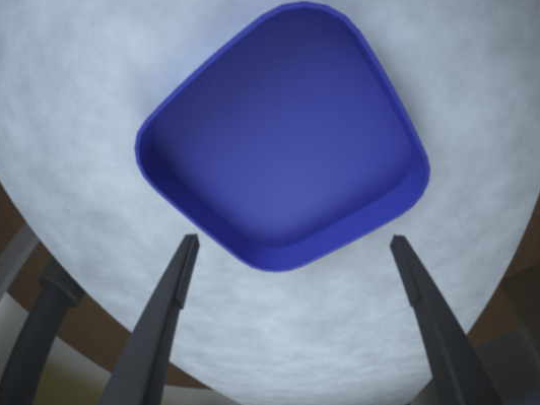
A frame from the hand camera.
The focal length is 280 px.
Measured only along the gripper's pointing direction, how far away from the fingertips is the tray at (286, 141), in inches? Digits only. 4.1
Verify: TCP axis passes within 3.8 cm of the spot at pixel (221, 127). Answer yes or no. No
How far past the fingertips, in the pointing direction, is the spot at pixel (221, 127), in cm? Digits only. 10.5
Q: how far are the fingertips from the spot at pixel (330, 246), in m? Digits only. 0.127
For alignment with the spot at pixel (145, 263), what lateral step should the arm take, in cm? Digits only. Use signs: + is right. -17.5
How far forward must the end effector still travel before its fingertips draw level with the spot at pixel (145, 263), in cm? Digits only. 10.7
